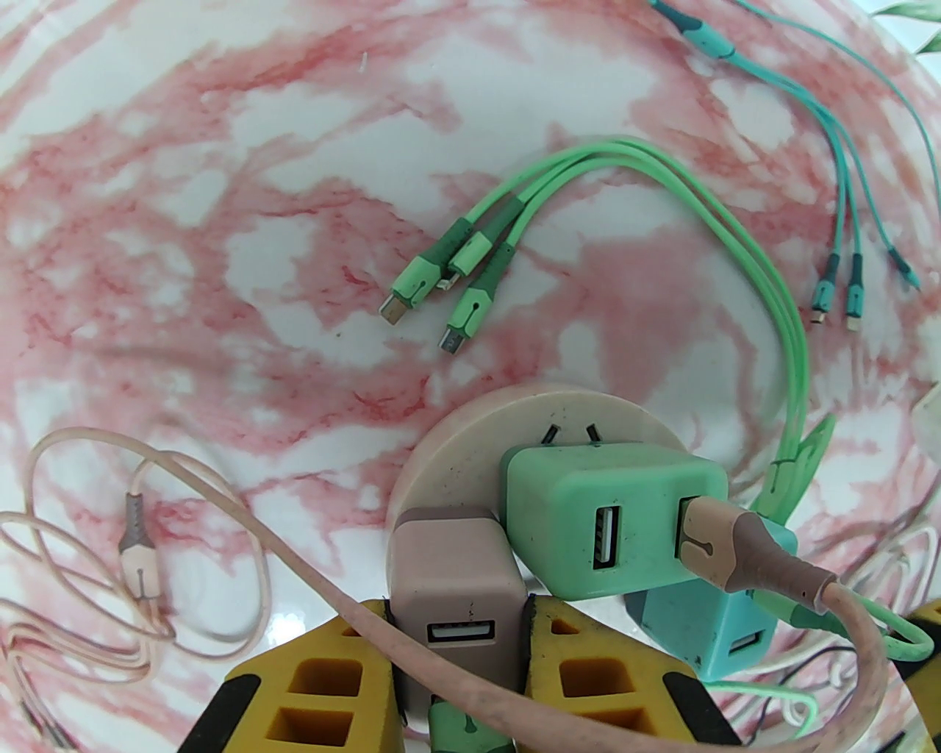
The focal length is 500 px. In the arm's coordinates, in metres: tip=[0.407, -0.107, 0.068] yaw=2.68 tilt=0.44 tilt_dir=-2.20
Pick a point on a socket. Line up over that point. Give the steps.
Socket: pixel (450, 462)
Going straight down, the gripper lands at: (431, 608)
Gap right in the image ≈ 0.008 m
Gap up in the image ≈ 0.024 m
Image right, in the arm's axes = (cos(yaw), sin(yaw)) = (cos(2.68), sin(2.68)) = (-0.895, 0.445)
Image up, in the arm's axes = (-sin(yaw), cos(yaw)) = (-0.445, -0.895)
Move = gap right · image right + gap up · image up = 0.008 · (-0.895, 0.445) + 0.024 · (-0.445, -0.895) = (-0.018, -0.018) m
New position = tip + move = (0.407, -0.107) + (-0.018, -0.018) = (0.389, -0.125) m
Distance to move = √((-0.018)² + (-0.018)²) = 0.025 m
Lined up before moving (within 0.02 m)? 0.025 ≥ 0.02, so no
